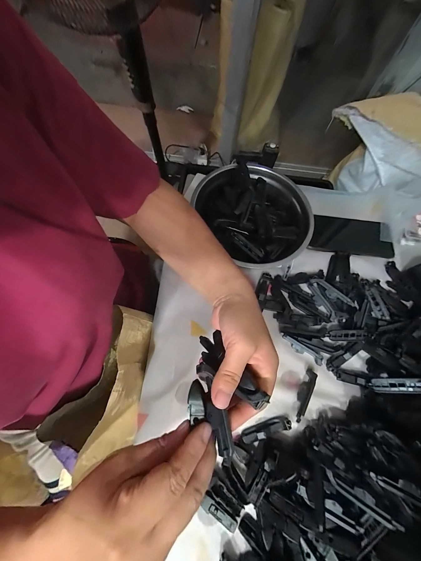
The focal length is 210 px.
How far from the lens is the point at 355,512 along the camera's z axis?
252mm

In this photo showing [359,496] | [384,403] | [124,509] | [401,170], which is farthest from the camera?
[401,170]

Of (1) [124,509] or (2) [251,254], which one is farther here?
(2) [251,254]

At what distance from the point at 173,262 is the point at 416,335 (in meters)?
0.372

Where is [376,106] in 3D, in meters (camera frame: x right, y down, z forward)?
(0.605, -0.635, 0.779)

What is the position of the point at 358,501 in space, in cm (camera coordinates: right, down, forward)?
(16.9, 25.3, 24.4)

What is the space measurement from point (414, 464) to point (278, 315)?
0.226m

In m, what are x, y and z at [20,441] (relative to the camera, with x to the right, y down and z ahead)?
(-0.321, 0.271, 0.360)

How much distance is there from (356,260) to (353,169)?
74.3cm

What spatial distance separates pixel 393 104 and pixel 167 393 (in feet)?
3.763

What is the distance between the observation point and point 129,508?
0.420 feet

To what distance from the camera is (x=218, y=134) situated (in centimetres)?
125.8

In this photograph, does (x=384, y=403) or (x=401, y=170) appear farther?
(x=401, y=170)

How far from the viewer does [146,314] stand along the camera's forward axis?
1.197 ft

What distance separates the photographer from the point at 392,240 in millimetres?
399

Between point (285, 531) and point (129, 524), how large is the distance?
229 millimetres

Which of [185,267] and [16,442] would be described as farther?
[16,442]

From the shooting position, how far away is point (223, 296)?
23.0 centimetres

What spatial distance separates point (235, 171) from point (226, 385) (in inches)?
14.00

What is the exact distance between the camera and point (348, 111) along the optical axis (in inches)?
31.21

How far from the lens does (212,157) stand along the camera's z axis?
1.160 metres

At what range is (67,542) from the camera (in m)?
0.141

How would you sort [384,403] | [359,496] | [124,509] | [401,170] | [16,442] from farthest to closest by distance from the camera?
[401,170] > [16,442] > [384,403] > [359,496] > [124,509]
